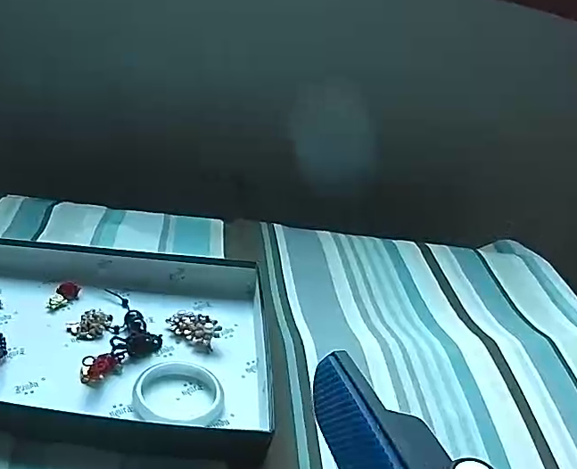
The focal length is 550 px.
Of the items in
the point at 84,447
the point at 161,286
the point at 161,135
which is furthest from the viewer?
the point at 161,135

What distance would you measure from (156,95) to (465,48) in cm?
52.3

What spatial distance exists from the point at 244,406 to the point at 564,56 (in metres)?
0.85

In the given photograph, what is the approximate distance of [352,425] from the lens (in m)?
0.10

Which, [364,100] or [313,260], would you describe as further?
[364,100]

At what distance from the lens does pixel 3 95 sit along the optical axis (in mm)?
791

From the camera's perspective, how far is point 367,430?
99mm

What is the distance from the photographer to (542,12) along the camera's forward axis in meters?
0.83

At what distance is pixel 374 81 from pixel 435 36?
0.435 ft

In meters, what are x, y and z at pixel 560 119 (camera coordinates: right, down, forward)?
(0.531, -0.205, 0.931)

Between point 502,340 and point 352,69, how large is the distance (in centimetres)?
49.5

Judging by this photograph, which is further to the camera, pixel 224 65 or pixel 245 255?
pixel 224 65

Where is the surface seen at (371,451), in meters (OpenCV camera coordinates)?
(0.017, 0.040, 0.096)

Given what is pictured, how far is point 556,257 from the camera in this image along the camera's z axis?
1.08 metres

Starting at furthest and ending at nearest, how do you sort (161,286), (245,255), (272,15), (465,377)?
(272,15) → (245,255) → (161,286) → (465,377)

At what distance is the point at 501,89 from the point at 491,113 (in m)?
0.05

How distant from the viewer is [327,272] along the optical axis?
62.9 centimetres

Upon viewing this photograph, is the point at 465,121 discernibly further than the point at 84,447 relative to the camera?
Yes

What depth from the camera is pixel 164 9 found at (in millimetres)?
766

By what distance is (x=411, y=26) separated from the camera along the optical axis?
0.82m

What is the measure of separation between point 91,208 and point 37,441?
379 millimetres

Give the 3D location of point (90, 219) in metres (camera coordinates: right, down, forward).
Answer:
(-0.236, -0.018, 0.624)

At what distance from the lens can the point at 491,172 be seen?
0.97 metres
